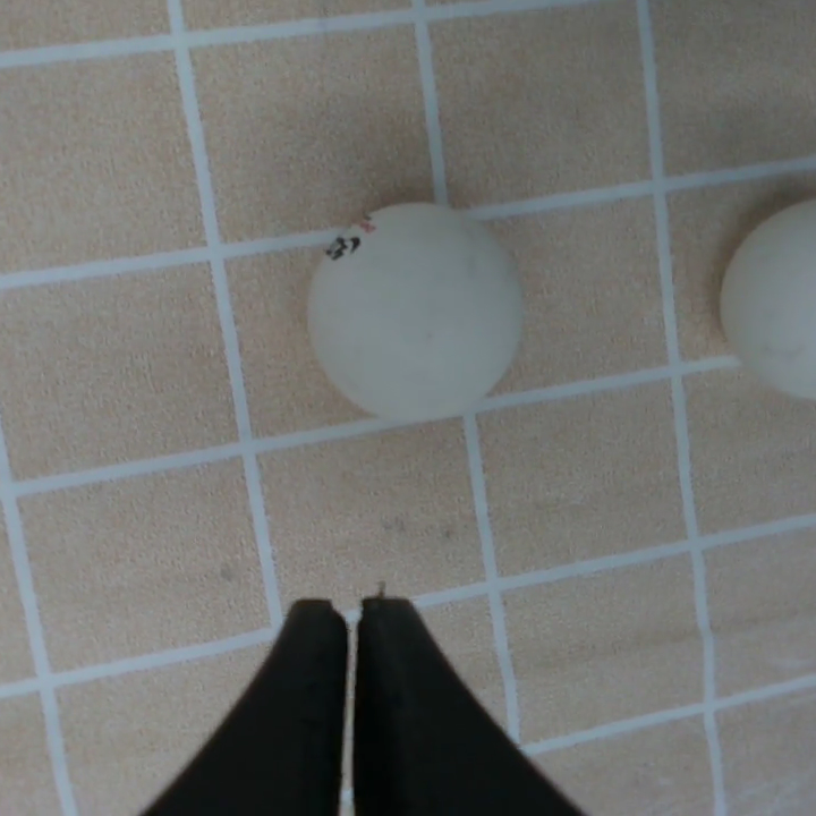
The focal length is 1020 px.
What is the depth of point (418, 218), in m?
0.178
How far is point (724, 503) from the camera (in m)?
0.228
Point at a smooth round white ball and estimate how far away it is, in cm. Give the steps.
Pixel: (415, 298)
Edges: (415, 204), (415, 421)
Size in the image = 421 - 204 = 217 px
Real size ≈ 3.8 cm
Depth = focal length · real size / size in the image = 1020 · 3.8 / 217 = 17.9 cm
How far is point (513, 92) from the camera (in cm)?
20.7
